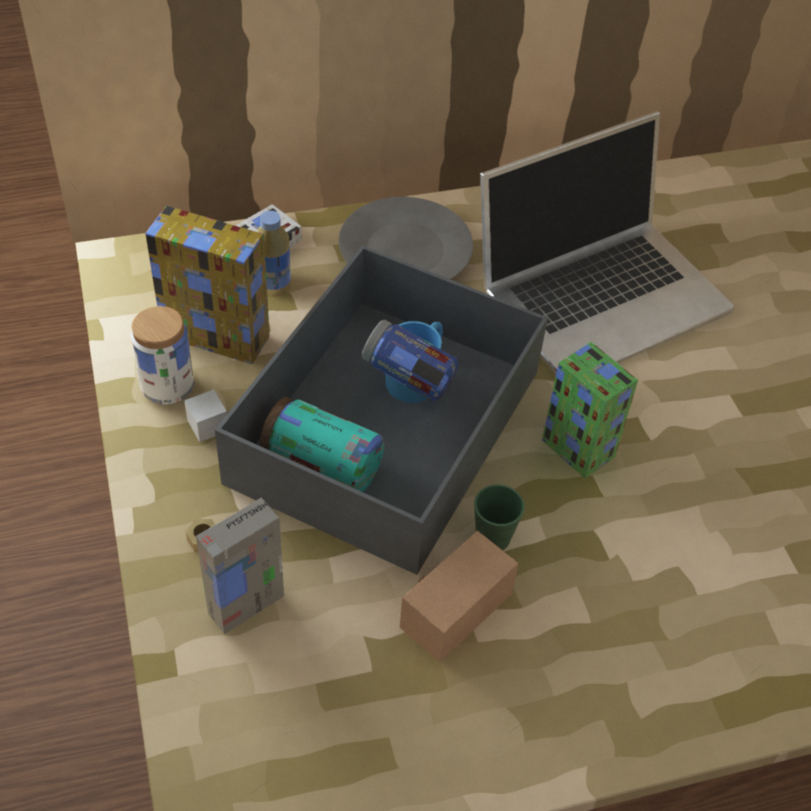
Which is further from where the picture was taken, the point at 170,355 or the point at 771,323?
the point at 771,323

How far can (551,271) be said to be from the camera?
6.303ft

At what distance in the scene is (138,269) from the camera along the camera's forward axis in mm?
1897

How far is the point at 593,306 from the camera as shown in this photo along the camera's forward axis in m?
1.876

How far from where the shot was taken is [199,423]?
1656mm

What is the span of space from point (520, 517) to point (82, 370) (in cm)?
137.4

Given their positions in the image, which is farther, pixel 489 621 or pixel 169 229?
pixel 169 229

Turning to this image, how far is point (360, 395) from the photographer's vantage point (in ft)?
5.742

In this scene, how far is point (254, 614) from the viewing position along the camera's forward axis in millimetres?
1514

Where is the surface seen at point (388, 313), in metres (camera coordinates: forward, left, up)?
(1.854, 0.027, 0.142)

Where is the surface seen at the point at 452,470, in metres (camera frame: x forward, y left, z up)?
(1.525, -0.059, -0.083)

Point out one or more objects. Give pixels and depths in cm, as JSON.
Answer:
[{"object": "box", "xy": [212, 281], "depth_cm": 167.4}, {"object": "cup", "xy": [498, 511], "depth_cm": 159.9}]

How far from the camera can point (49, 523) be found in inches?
92.32

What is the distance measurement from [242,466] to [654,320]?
27.42 inches

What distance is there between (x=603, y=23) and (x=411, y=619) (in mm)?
1091

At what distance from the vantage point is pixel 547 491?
1659 mm

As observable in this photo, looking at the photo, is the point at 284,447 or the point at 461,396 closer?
the point at 284,447

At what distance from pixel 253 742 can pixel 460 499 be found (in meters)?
0.431
